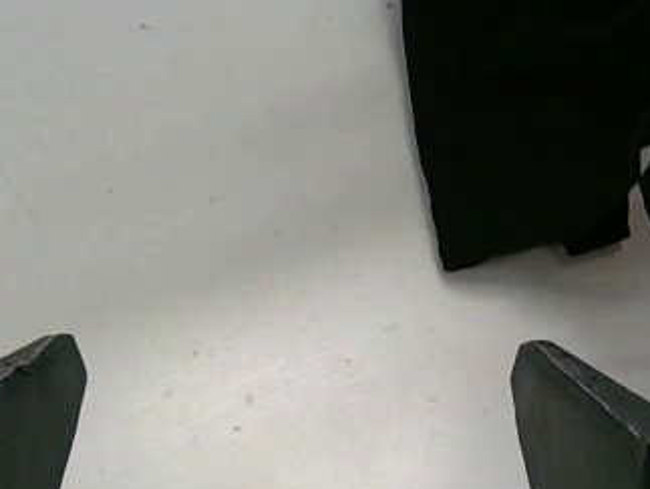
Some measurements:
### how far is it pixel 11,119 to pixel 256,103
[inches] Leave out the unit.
7.1

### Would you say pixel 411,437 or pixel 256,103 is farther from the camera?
pixel 256,103

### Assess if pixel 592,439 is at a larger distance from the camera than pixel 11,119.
No

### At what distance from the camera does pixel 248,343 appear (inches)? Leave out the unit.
19.5

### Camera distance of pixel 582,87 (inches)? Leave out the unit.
21.4

